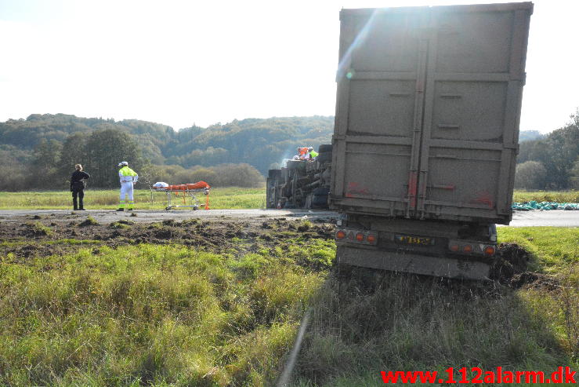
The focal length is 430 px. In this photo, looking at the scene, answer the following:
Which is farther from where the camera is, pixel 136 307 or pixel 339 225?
pixel 339 225

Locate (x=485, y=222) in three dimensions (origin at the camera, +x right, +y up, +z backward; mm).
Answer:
(2489, -368, -5402)

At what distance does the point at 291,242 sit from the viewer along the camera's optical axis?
8.88 m

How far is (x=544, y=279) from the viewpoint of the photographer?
6.22 meters

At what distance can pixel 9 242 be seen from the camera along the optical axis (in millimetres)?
7738

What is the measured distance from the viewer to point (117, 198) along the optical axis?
998 inches

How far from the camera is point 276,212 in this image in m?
15.3

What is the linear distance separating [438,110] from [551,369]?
10.1ft

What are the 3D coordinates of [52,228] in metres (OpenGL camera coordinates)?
(-5.22, -0.76, -9.34)

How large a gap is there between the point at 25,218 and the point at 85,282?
7510 millimetres

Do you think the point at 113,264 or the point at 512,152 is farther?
the point at 113,264

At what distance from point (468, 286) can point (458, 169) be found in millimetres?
1736

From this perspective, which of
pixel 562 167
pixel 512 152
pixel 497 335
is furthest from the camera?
pixel 562 167

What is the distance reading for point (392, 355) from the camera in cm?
421

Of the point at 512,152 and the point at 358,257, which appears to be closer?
the point at 512,152

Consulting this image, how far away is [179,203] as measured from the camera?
80.8 ft

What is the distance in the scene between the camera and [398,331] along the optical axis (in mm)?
4605

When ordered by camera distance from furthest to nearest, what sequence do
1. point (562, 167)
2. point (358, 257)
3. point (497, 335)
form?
1. point (562, 167)
2. point (358, 257)
3. point (497, 335)

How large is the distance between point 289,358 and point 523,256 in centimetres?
555

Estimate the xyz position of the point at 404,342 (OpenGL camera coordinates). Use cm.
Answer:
(116, -149, -427)

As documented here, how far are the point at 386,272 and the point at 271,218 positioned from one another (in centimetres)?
655

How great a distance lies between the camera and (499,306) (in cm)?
485

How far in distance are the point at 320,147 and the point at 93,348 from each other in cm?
1229
